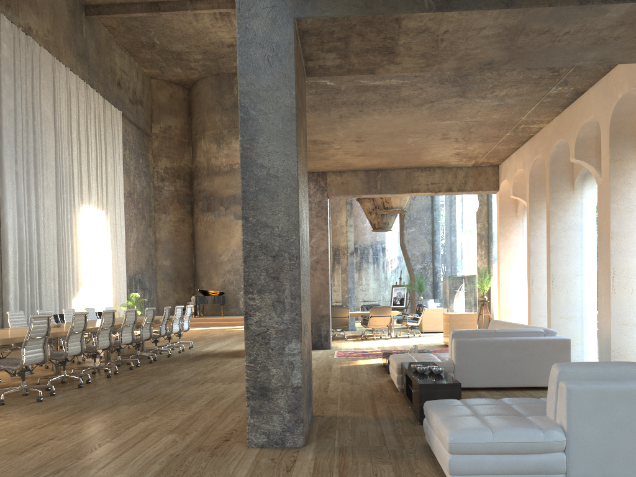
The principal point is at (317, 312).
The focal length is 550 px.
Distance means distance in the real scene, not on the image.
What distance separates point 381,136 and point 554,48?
186 inches

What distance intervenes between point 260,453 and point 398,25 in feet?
11.4

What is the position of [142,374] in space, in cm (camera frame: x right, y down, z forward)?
(-273, 97, 850)

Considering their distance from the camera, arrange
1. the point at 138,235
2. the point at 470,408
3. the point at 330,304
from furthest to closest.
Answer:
the point at 138,235, the point at 330,304, the point at 470,408

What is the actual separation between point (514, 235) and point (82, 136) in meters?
14.6

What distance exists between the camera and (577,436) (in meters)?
3.17

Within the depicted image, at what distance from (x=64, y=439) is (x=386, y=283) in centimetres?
2165

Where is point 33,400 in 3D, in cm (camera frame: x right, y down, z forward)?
(-338, 105, 649)

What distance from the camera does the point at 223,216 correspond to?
25474 millimetres

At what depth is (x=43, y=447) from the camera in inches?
172

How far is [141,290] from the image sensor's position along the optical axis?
23.9m

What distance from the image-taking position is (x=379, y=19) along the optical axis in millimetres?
4159

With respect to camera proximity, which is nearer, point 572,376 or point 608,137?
point 572,376

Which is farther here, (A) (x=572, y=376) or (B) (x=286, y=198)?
(B) (x=286, y=198)

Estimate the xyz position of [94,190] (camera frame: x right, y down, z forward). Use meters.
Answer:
(-7.89, -4.29, 19.28)

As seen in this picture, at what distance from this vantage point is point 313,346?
11.9 metres

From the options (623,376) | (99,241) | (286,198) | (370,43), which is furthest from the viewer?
(99,241)

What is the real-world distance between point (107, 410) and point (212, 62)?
22.0 meters

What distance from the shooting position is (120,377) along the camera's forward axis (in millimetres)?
8277

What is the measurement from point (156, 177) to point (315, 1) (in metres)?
23.4

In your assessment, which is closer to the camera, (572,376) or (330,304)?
(572,376)

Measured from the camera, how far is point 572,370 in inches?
129

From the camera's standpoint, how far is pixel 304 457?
155 inches
